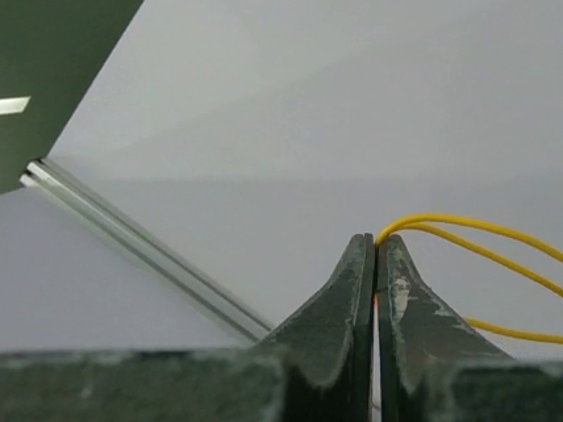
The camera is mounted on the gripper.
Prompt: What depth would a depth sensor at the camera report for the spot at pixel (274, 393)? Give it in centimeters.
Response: 3.5 cm

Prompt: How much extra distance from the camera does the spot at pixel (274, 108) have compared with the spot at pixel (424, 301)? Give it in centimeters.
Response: 59.1 cm

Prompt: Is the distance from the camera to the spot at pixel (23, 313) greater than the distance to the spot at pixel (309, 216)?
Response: no

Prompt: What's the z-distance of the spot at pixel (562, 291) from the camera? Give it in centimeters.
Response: 65.4 cm

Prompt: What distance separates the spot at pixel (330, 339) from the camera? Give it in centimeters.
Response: 8.2 cm

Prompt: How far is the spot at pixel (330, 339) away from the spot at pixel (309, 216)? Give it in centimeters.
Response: 63.1 cm

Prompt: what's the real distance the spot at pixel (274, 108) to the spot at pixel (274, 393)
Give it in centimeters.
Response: 66.5 cm

